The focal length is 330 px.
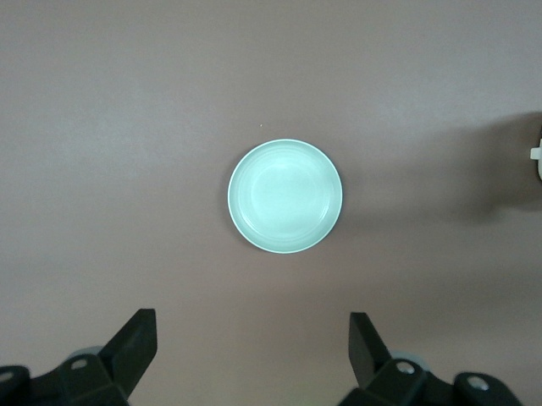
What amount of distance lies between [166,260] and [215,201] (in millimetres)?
131

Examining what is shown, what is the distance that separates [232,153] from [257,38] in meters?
0.18

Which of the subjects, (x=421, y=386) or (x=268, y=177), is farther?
(x=268, y=177)

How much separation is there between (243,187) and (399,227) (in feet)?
0.88

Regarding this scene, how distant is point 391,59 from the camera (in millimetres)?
513

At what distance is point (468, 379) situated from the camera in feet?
0.30

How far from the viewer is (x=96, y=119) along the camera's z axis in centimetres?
52.3

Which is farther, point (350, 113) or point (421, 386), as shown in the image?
point (350, 113)

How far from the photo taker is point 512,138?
0.53 m

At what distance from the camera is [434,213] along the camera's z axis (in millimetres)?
549

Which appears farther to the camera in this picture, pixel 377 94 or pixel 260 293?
pixel 260 293

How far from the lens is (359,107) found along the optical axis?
52.4 centimetres

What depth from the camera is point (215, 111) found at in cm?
52.3

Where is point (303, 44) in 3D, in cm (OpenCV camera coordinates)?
(4.7, -25.4, 50.9)

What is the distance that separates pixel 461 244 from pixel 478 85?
26.1 centimetres

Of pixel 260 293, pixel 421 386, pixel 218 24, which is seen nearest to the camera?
pixel 421 386

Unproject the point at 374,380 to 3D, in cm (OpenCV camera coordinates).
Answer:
(2.8, 4.8, 9.1)

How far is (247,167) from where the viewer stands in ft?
1.74

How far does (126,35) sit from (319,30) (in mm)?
299

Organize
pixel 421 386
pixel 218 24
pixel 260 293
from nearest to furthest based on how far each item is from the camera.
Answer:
pixel 421 386 → pixel 218 24 → pixel 260 293

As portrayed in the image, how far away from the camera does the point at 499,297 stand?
57.3 cm

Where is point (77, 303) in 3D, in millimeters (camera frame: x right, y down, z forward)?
(-341, 167, 568)

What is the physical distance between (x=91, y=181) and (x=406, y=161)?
0.52 metres
